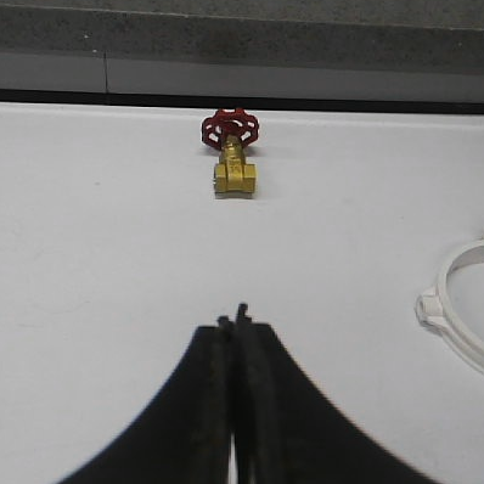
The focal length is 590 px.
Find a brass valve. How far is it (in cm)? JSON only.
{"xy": [230, 131], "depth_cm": 52.5}
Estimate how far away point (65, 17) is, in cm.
51.9
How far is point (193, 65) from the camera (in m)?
0.57
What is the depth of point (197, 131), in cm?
56.9
